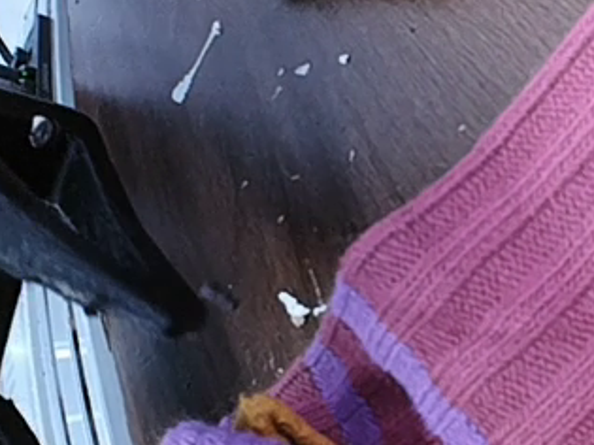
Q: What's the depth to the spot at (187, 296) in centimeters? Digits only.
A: 11.7
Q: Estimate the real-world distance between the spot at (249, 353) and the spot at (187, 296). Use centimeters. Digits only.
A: 4.0
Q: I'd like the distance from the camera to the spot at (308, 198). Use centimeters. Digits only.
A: 14.5
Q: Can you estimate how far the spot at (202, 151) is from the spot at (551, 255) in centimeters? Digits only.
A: 12.6
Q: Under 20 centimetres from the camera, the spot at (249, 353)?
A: Yes
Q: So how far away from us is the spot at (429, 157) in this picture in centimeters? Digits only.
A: 11.8
